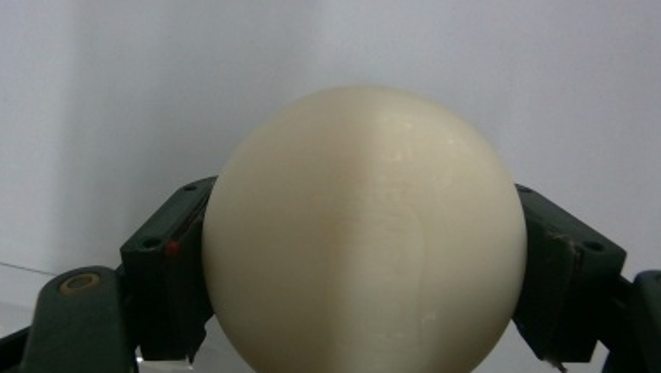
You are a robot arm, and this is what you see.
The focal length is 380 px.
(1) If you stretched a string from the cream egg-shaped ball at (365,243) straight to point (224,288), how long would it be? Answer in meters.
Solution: 0.030
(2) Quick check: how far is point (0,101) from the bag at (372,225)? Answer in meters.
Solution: Not in the image.
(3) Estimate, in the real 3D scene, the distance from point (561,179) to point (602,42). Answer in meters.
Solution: 0.043
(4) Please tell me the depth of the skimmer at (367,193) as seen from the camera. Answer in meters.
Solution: No skimmer in view.
